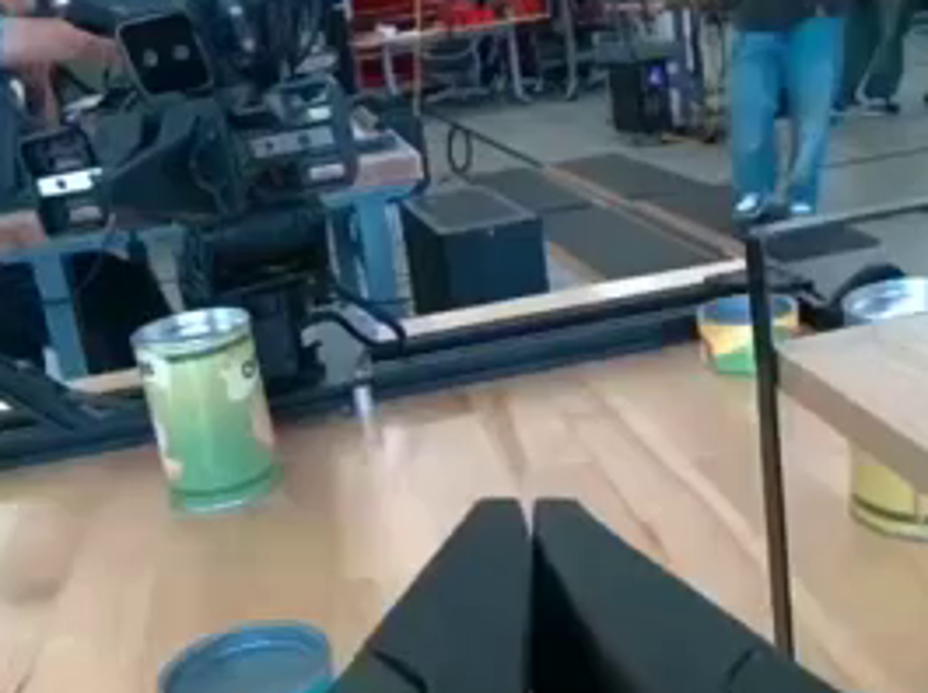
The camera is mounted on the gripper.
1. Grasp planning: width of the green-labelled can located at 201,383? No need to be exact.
2 inches
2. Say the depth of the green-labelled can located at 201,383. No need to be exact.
24 inches
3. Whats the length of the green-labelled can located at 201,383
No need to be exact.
4 inches
